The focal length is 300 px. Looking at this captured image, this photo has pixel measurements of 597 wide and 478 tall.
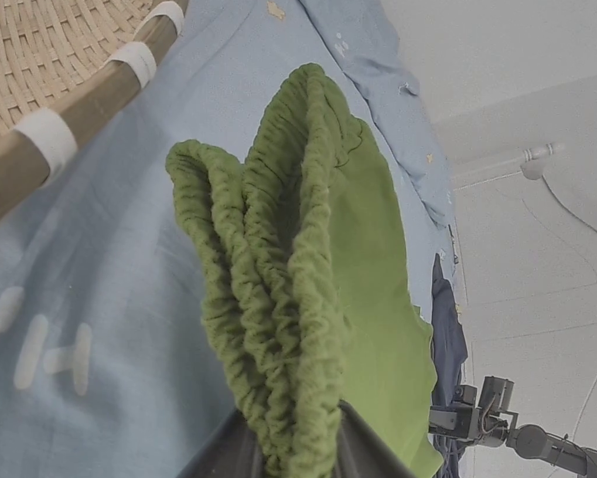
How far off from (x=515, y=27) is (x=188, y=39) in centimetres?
171.7

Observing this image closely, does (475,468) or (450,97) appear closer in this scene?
(475,468)

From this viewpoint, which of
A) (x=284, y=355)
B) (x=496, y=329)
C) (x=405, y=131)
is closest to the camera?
(x=284, y=355)

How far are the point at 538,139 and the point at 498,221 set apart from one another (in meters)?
0.55

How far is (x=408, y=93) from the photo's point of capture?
0.65 meters

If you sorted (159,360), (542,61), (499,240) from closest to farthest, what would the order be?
(159,360) → (499,240) → (542,61)

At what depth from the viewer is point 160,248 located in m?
0.14

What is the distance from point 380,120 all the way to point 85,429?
60.9 cm

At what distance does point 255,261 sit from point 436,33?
167.7 cm

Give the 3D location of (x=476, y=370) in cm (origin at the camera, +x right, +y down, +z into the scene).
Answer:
(58.0, 42.5, 85.2)

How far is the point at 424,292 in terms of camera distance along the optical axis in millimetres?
587

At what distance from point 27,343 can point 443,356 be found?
26.70 inches

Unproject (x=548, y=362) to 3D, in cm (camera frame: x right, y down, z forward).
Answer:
(76.6, 37.4, 72.3)

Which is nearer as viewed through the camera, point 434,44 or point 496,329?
point 496,329

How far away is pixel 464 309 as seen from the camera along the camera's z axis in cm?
98.4

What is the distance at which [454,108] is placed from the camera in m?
1.55

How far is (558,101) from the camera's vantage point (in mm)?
1202

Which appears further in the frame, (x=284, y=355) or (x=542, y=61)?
(x=542, y=61)

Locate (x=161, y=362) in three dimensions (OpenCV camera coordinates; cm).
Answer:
(-6.2, 5.6, 12.5)

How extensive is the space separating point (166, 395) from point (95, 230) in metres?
0.08

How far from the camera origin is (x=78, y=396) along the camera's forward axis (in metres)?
0.09

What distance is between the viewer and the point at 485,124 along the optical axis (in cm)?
143.4

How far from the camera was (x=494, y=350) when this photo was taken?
849mm
